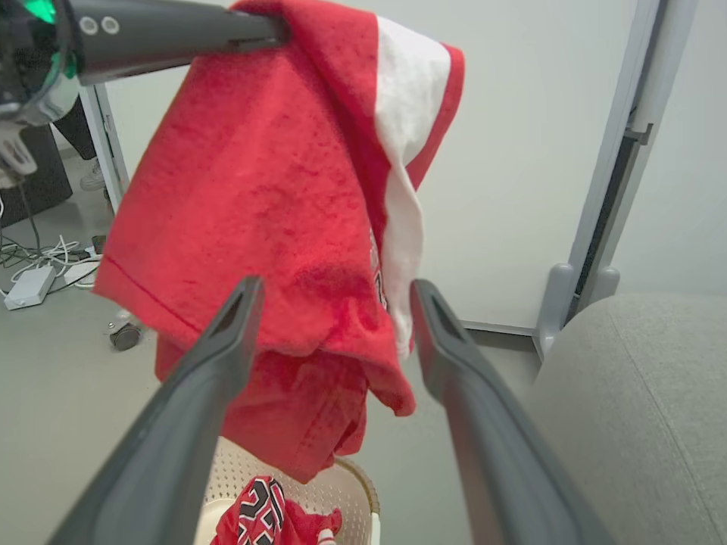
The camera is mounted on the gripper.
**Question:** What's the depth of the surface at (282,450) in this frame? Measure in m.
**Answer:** About 0.189 meters

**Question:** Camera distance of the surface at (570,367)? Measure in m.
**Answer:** About 0.442 meters

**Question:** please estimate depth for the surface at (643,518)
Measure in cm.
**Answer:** About 26.5 centimeters

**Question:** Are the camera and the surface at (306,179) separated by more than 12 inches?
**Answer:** No

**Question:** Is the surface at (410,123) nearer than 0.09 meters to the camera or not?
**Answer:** No

